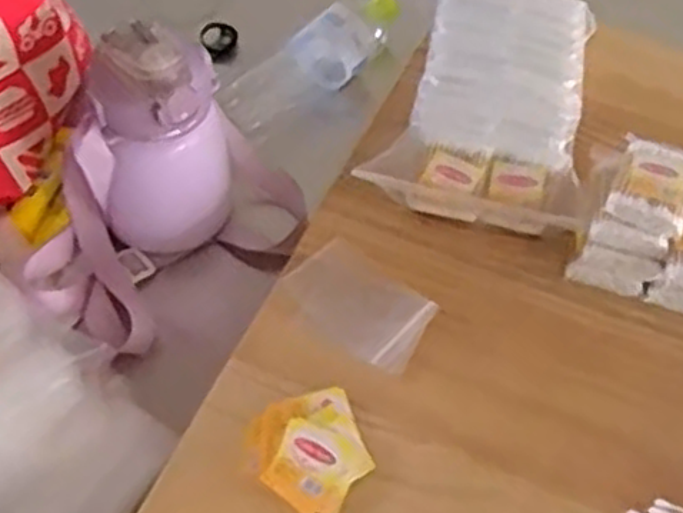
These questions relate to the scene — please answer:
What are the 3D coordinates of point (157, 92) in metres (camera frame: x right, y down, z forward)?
(-0.124, -0.111, 0.609)

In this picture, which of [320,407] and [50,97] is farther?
[50,97]

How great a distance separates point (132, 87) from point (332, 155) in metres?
0.304

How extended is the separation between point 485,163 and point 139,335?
286 mm

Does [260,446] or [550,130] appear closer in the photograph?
[260,446]

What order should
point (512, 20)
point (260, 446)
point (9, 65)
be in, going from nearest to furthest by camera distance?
1. point (260, 446)
2. point (9, 65)
3. point (512, 20)

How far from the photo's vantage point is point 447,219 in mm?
702

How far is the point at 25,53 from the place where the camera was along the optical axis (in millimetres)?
680

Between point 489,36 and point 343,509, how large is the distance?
392 mm

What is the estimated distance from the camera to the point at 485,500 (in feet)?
1.908

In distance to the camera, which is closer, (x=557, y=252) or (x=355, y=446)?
(x=355, y=446)

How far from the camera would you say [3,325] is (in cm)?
61.8

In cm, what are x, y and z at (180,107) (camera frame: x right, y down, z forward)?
(-11.1, -10.3, 62.0)

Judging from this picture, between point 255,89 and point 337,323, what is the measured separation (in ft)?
0.853

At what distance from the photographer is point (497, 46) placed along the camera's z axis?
0.720 metres

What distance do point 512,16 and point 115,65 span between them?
0.329 metres

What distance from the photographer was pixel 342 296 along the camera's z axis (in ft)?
2.133

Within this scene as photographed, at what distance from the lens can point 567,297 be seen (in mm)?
669

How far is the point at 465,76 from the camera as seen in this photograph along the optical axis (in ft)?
2.290

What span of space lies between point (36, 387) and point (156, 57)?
235 mm

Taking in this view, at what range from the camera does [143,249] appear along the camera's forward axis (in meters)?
0.724

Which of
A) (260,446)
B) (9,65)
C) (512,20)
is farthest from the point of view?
(512,20)

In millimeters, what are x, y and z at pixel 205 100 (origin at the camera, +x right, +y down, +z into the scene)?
(-98, -112, 646)
